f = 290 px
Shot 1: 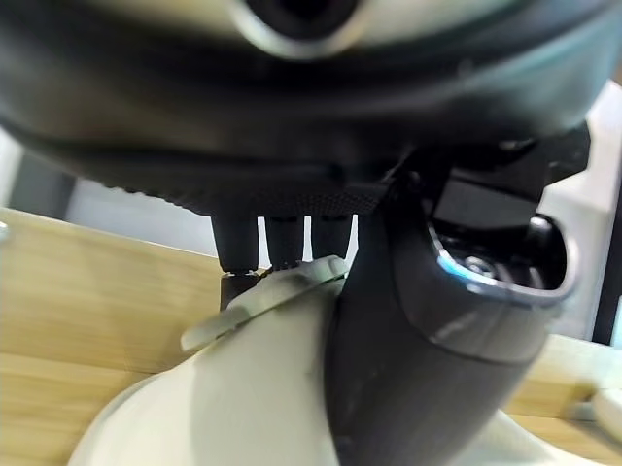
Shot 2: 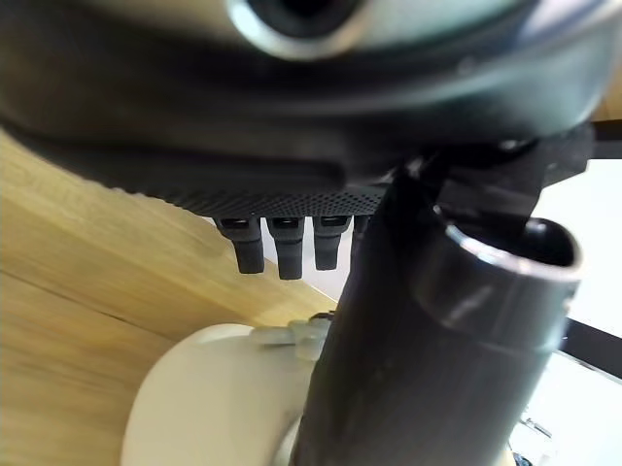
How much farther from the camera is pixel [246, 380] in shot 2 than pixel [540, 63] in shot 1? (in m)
0.117 meters.
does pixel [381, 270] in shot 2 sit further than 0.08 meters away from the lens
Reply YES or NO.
NO.
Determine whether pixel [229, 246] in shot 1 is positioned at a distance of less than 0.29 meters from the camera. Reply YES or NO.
YES.
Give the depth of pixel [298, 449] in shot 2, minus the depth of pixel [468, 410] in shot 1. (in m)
0.020 meters.
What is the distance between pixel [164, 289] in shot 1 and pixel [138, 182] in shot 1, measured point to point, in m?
0.131 meters.
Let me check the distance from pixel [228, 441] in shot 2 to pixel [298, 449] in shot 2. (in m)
0.075 meters.
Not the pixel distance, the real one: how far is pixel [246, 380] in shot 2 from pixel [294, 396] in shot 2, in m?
0.031 meters.
